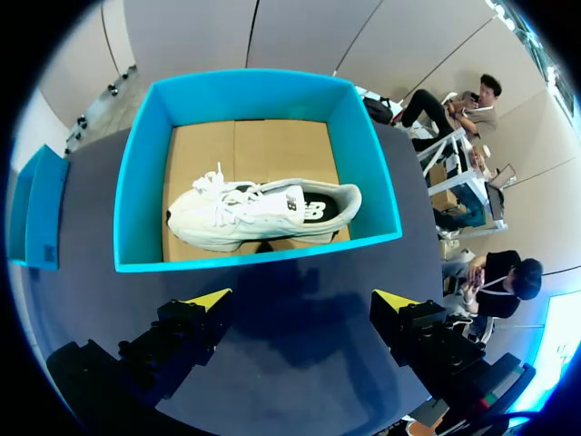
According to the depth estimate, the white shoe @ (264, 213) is 22.6 cm from the camera.
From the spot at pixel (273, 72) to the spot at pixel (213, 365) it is 52.8 cm.
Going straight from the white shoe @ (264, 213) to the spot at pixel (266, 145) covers 19.9 cm.
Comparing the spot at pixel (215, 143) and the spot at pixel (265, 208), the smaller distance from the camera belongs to the spot at pixel (265, 208).
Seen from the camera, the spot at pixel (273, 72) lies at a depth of 24.4 cm.
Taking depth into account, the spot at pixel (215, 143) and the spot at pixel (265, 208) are 20.9 cm apart.
